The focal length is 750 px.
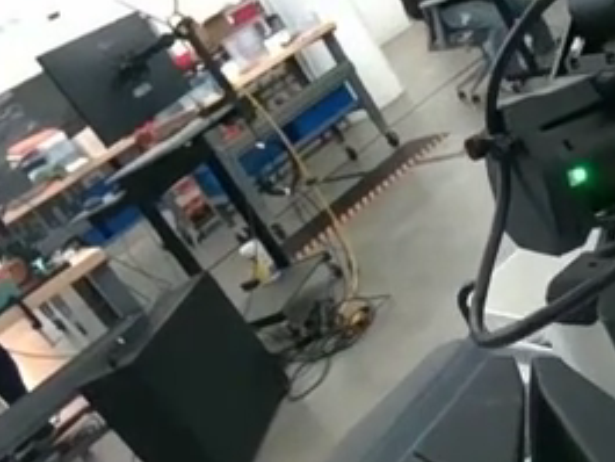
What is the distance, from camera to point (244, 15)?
5.082 metres

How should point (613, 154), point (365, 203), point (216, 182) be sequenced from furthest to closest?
1. point (365, 203)
2. point (216, 182)
3. point (613, 154)

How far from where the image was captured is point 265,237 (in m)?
3.733

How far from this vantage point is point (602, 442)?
72 mm

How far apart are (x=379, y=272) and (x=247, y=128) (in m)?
0.967

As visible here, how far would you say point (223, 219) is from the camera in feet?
14.284

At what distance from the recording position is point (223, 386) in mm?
2684

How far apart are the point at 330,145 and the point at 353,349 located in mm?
2655

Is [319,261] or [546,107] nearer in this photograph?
[546,107]

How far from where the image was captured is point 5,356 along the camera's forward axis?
10.571 feet

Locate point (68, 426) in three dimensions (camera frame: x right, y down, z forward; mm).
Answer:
(-935, 787, 3223)

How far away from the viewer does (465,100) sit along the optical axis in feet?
17.221

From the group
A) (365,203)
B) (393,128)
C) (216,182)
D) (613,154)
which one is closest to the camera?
(613,154)

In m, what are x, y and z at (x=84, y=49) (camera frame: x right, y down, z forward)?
(-0.849, -0.708, 3.201)

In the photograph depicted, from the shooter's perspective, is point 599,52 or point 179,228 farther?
point 179,228

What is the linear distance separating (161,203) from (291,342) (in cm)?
86.6

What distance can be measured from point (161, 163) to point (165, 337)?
1.098m

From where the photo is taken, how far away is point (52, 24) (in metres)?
4.916

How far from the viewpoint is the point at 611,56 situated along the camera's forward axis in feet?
1.129

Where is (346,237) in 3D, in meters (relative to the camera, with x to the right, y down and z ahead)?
(0.232, 0.041, 4.206)

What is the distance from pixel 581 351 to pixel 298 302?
2.928m

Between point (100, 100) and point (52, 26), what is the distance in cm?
199.0
